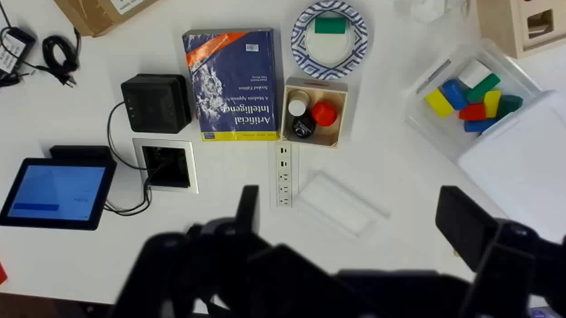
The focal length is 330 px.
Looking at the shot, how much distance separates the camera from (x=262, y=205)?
2.978ft

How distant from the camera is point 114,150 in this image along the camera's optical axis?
2.902ft

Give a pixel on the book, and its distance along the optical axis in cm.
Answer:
[233, 87], 70.9 cm

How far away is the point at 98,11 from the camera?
673 mm

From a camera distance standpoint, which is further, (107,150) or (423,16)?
(107,150)

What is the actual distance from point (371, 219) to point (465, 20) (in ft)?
1.664

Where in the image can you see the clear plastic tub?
(426, 130)

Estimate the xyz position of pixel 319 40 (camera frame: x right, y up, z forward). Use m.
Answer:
(0.074, 0.244, 0.681)

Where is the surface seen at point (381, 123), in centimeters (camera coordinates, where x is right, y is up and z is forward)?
(22.3, 8.1, 75.0)

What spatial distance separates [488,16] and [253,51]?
0.432 metres

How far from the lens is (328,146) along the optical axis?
742mm

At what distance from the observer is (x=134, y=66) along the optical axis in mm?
765

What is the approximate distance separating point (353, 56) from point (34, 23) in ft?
2.325

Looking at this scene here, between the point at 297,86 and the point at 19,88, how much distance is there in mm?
703

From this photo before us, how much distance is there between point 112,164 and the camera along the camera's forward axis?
0.841 metres

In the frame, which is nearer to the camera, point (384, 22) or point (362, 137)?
point (384, 22)

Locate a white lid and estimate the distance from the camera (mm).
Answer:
(521, 166), 627 mm

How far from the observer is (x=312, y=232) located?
929 millimetres

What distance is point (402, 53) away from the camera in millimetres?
675

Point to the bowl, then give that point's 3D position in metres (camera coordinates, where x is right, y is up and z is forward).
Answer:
(301, 39), at (0.037, 0.242, 0.672)

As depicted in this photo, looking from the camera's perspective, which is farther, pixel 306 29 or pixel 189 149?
pixel 189 149

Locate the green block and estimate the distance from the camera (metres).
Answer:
[330, 25], 0.641 metres

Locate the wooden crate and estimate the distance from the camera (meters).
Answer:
(338,120), 0.745 meters
